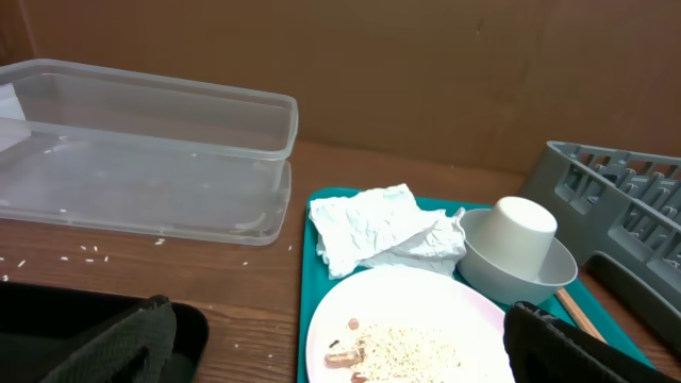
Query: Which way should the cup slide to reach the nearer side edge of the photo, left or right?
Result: right
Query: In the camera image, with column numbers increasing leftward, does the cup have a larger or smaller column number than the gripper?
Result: smaller
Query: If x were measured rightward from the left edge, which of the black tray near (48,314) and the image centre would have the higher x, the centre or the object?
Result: the centre
